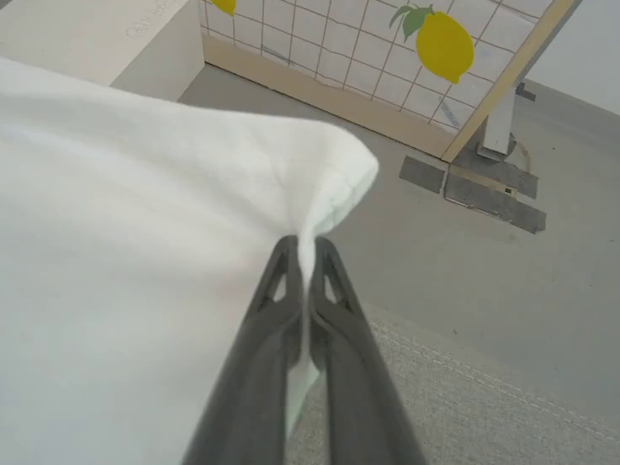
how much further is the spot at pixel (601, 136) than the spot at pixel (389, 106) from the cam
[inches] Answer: About 4.5 inches
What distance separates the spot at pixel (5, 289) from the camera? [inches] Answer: About 6.7 inches
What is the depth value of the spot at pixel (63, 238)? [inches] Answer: About 6.8 inches
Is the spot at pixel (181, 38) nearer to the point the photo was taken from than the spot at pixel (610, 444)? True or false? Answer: False
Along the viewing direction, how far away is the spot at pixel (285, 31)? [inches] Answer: About 24.2 inches
